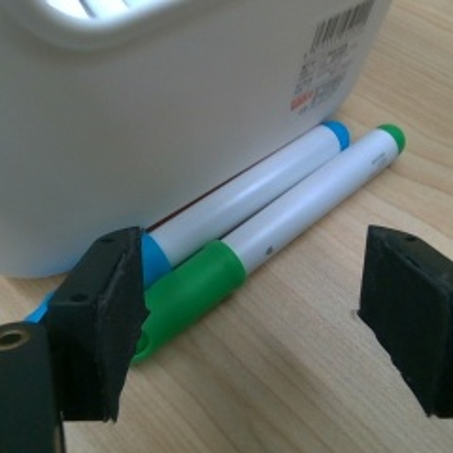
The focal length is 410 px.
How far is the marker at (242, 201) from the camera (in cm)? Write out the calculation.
Real span ≈ 1.3 cm
Endpoints: (229, 182), (250, 213)
Span in the image = √((250 − 229)² + (213 − 182)²) = 37 px
Distance = focal length × real span ÷ span in the image = 410 × 1.3 ÷ 37 = 14.4 cm
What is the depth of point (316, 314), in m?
0.14
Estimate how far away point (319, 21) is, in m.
0.11
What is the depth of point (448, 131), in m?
0.18
